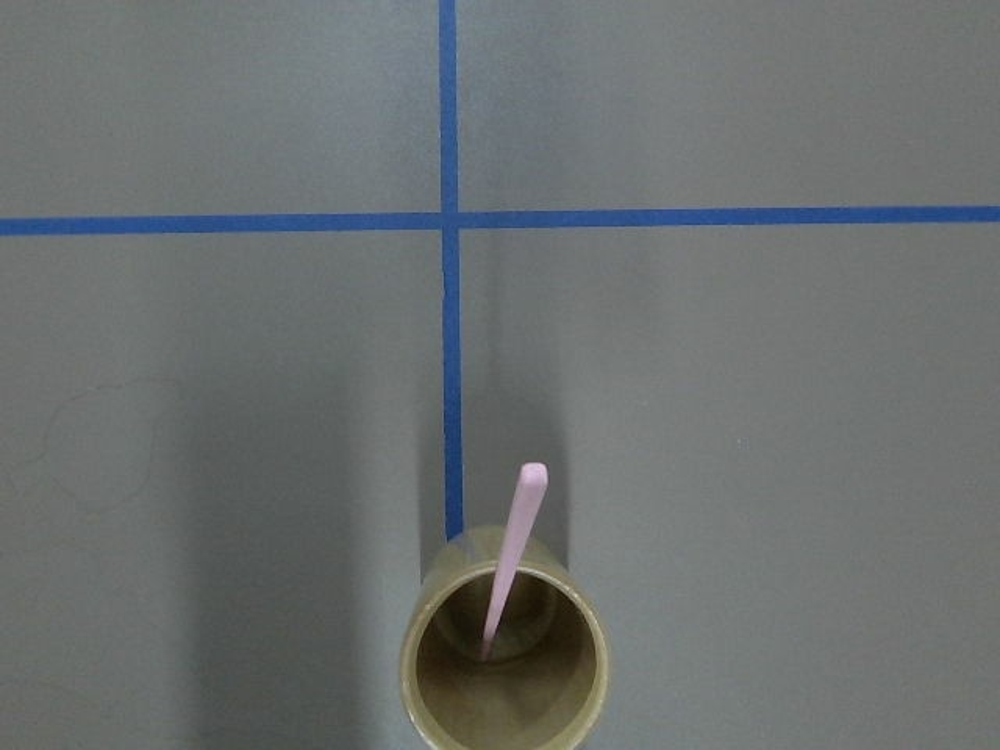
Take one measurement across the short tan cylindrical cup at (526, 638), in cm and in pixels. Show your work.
True size ≈ 7.6 cm
Edge pixels: (405, 638), (605, 638)
Size in pixels = 605 − 405 = 200 px
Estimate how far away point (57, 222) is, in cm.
41.5
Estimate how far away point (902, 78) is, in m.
0.44
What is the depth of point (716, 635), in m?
0.41
